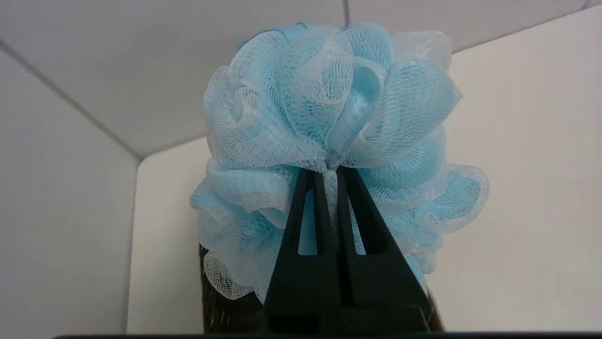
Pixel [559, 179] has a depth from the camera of 37.8 centimetres.
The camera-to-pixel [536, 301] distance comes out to 32.2 centimetres.
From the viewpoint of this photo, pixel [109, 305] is 39.3 centimetres away.
